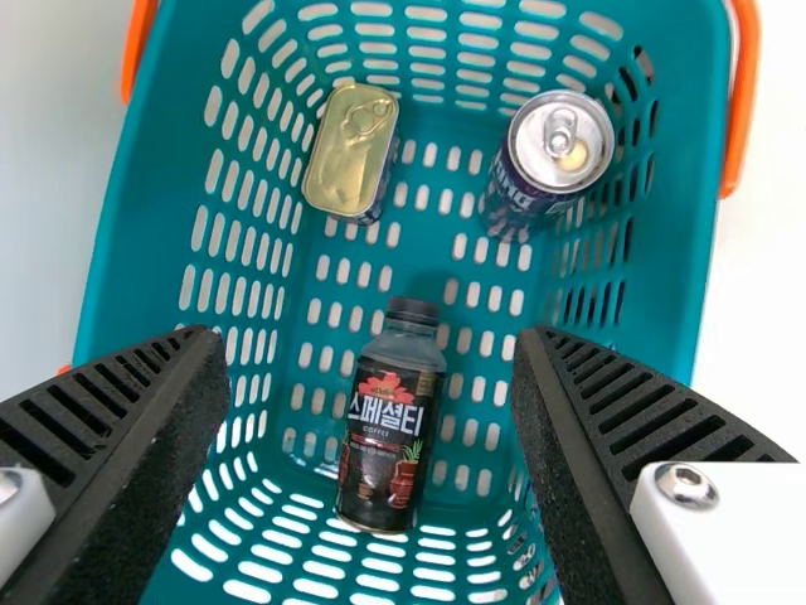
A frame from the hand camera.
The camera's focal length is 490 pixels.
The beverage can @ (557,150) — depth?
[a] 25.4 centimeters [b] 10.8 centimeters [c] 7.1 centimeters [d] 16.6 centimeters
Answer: a
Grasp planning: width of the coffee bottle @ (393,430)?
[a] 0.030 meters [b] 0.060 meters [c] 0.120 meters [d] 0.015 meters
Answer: b
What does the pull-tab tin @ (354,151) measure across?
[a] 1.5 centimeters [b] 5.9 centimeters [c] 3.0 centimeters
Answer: b
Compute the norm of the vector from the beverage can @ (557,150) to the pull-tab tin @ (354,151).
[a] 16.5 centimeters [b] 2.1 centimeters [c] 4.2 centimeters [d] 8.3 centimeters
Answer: a
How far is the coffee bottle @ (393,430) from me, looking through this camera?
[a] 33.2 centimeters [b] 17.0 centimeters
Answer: a
